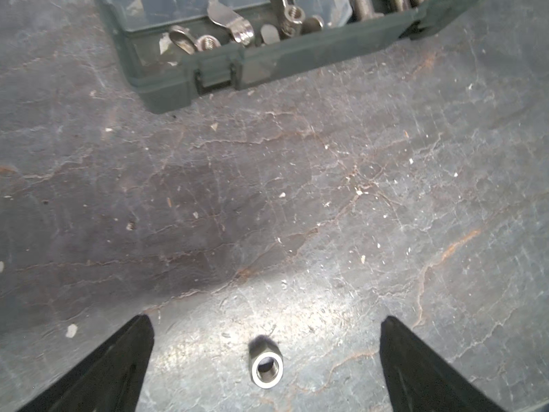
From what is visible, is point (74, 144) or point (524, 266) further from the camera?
point (524, 266)

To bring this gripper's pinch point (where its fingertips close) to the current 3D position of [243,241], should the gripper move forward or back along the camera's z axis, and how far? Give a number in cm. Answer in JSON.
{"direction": "forward", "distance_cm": 8.7}

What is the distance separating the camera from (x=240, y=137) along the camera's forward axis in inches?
7.36

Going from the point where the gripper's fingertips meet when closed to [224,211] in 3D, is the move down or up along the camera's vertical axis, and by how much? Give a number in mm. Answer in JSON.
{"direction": "up", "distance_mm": 44}

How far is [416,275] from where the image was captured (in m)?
0.22

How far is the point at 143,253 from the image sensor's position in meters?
0.16

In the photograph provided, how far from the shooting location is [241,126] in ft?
0.62

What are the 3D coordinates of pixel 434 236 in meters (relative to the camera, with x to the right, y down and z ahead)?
(0.151, 0.027, 0.228)

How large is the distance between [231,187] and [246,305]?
0.284 feet

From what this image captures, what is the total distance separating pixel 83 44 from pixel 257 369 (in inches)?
10.37

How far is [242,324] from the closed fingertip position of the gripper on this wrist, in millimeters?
92

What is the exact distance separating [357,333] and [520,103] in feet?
1.00

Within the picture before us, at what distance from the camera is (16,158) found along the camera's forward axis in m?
0.15

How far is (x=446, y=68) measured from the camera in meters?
0.25

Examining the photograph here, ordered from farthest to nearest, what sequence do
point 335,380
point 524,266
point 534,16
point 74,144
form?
1. point 534,16
2. point 524,266
3. point 335,380
4. point 74,144

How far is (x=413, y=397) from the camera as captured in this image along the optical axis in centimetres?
7.5

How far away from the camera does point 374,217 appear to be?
213 millimetres

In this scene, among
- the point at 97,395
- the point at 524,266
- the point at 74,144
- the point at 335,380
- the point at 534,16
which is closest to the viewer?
the point at 97,395

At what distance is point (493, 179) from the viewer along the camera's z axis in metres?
0.25

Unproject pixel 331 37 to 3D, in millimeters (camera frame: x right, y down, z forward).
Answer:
(40, -109, 159)

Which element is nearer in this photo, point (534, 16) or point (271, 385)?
point (271, 385)

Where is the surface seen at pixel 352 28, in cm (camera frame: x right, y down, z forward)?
(5.5, -11.7, 16.2)

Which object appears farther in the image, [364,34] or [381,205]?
[381,205]

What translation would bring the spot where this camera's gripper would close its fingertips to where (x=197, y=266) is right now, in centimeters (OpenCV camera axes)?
(-5.3, -0.6, 7.7)

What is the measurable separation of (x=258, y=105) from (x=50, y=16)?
0.539 ft

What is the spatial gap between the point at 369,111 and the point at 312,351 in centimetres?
20.4

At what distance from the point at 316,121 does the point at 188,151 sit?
113 mm
